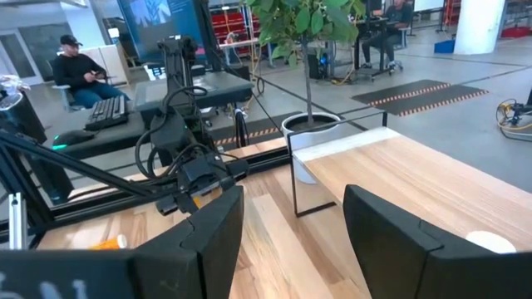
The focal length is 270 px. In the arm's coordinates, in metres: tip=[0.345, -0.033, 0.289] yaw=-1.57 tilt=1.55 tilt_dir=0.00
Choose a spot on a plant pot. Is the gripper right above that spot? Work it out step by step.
Plant pot: pixel (309, 136)
Where the gripper would land: below the picture
Error right in the picture ≈ 0.052 m
Error up in the picture ≈ 0.428 m
Picture right, in the arm's axes = (cos(yaw), sin(yaw)) = (cos(-1.57), sin(-1.57)) = (0.001, -1.000)
Picture up, in the arm's axes = (-sin(yaw), cos(yaw)) = (1.000, 0.001)
Move = error right · picture right + error up · picture up = 0.052 · (0.001, -1.000) + 0.428 · (1.000, 0.001) = (0.428, -0.052) m
New position = tip + move = (0.345, -0.033) + (0.428, -0.052) = (0.773, -0.085) m
Distance to move = √(0.428² + (-0.052)²) = 0.431 m
Lined up (within 0.02 m)? 0.431 ≥ 0.02, so no
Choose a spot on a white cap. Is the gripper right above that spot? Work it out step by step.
White cap: pixel (492, 242)
Where the gripper would land: below the picture
Error right in the picture ≈ 0.183 m
Error up in the picture ≈ 0.111 m
Picture right, in the arm's axes = (cos(yaw), sin(yaw)) = (cos(-1.57), sin(-1.57)) = (0.001, -1.000)
Picture up, in the arm's axes = (-sin(yaw), cos(yaw)) = (1.000, 0.001)
Move = error right · picture right + error up · picture up = 0.183 · (0.001, -1.000) + 0.111 · (1.000, 0.001) = (0.111, -0.183) m
New position = tip + move = (0.345, -0.033) + (0.111, -0.183) = (0.456, -0.216) m
Distance to move = √(0.111² + (-0.183)²) = 0.214 m
Lined up (within 0.02 m)? 0.214 ≥ 0.02, so no
